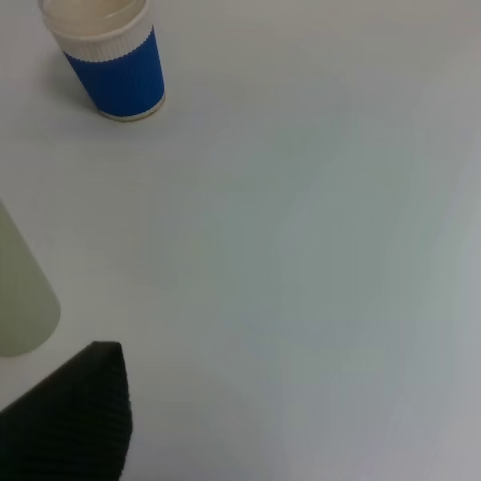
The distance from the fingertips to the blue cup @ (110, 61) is 37.9 cm.
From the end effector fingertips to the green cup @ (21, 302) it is 28.6 cm.
